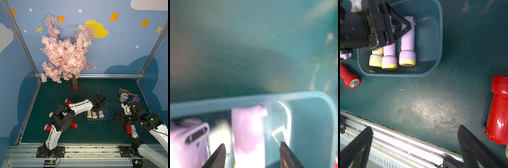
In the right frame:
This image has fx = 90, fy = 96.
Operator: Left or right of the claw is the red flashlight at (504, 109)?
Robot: Right.
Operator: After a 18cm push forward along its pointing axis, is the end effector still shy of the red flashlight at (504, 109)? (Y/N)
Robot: N.
